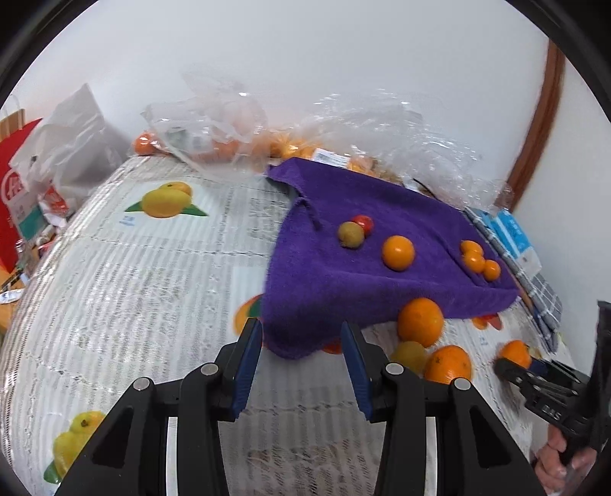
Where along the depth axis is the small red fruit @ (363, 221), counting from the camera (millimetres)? I'd estimate 238 millimetres.
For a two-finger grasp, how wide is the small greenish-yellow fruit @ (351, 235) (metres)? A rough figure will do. Around 0.03 metres across.
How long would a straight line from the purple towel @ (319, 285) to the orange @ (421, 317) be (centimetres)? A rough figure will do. It comes to 8 centimetres.
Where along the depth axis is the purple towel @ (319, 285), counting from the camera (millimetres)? It's about 140 millimetres away.
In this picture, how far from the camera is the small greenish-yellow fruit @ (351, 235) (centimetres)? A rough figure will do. It's about 22 centimetres away.
